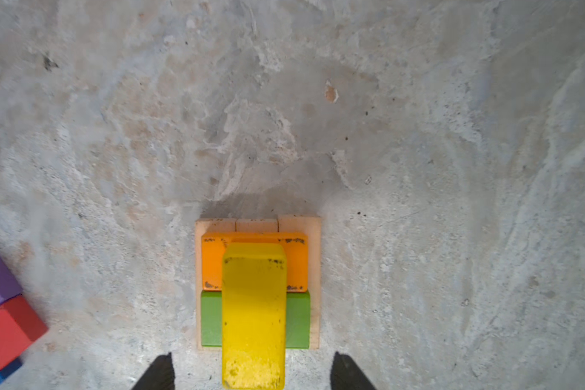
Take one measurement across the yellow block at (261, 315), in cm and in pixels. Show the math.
Physical size ~ 2.7 cm
Edges: (222, 315), (285, 316)
Size in the image = sqrt((285 - 222)**2 + (316 - 315)**2) = 63 px
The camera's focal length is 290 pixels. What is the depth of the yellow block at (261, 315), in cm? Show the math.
Distance = focal length * physical size / size in the image = 290 * 2.7 / 63 = 12.4 cm
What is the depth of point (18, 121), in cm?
18.3
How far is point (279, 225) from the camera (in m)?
0.17
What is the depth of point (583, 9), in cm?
16.4
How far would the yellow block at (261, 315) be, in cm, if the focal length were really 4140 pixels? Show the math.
Distance = focal length * physical size / size in the image = 4140 * 2.7 / 63 = 177.4 cm
